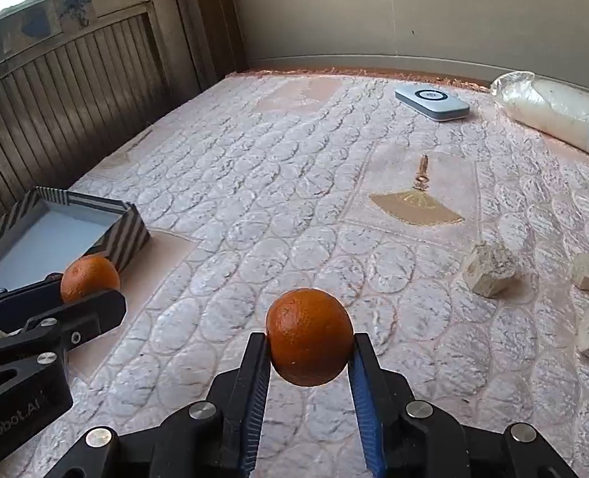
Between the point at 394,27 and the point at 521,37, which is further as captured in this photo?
the point at 394,27

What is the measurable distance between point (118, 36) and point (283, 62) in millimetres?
397

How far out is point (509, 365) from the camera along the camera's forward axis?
0.493 ft

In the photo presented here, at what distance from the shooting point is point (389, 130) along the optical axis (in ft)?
1.191

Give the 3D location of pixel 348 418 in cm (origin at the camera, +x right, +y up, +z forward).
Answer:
(2.5, -8.6, 14.8)

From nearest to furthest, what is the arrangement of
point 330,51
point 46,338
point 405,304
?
point 46,338, point 405,304, point 330,51

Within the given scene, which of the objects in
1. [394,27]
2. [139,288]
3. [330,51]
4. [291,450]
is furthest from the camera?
[330,51]

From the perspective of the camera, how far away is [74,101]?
0.477 meters

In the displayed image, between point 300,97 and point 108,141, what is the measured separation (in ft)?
1.212

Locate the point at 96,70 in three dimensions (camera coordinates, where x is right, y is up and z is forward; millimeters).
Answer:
(-358, 310, 498)

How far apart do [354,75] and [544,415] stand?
54.4cm

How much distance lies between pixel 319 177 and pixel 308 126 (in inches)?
4.54

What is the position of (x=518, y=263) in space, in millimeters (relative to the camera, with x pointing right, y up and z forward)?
(151, -15, 199)

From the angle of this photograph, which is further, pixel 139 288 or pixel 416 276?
pixel 139 288

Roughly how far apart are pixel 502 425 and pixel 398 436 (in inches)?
4.21

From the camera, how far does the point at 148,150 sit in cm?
42.6

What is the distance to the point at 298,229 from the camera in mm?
257

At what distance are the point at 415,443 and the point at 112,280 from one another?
0.148 m

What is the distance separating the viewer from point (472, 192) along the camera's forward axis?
263 millimetres

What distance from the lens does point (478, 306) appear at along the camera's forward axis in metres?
0.182

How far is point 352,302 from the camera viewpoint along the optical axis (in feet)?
0.659

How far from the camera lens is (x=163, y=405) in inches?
6.51

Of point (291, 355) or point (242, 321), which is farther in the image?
point (242, 321)
